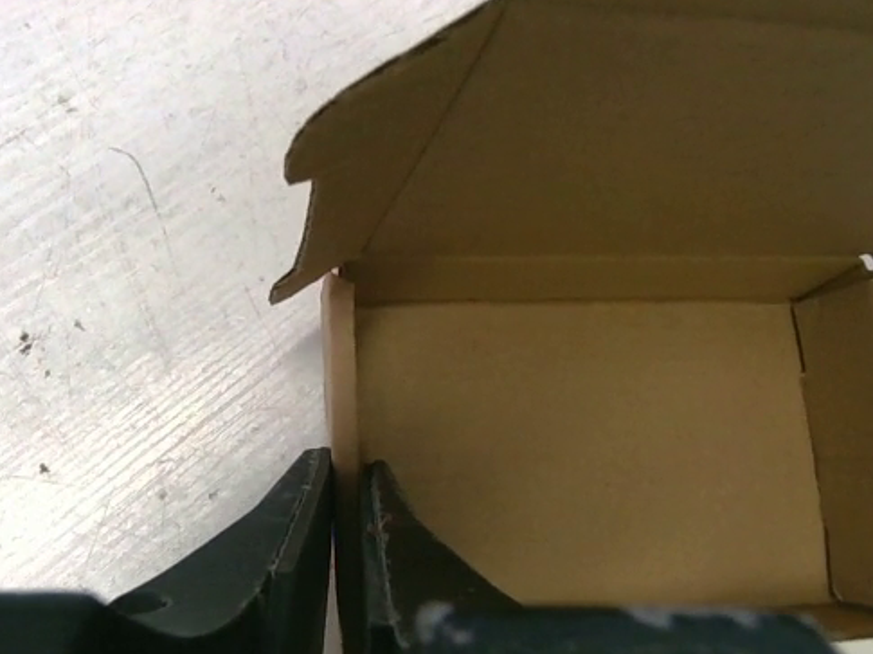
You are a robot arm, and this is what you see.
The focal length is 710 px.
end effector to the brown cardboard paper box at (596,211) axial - 0.020 m
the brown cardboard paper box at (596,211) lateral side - right
